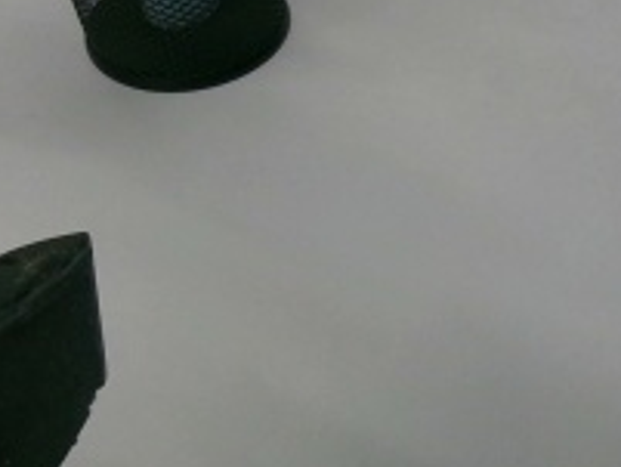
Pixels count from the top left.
The depth of point column 205, row 453 is one hundred sixty-eight millimetres.
How much farther point column 523, row 88 is than point column 489, row 279 from the camera: fifty-one millimetres.
A straight line from point column 295, row 372 to point column 47, row 205 would be one hundred three millimetres long.
The estimated depth of point column 202, row 363 from the camera is one hundred eighty-four millimetres.
From the viewpoint of this photo, point column 223, row 307 is one hundred ninety-four millimetres away.
The camera is separated from point column 47, row 205 by two hundred twenty-three millimetres.
Relative to the camera, point column 295, row 372 sits at a depth of one hundred eighty millimetres.
distance from point column 523, row 88 to point column 223, row 307 is roughly one hundred thirty-seven millimetres
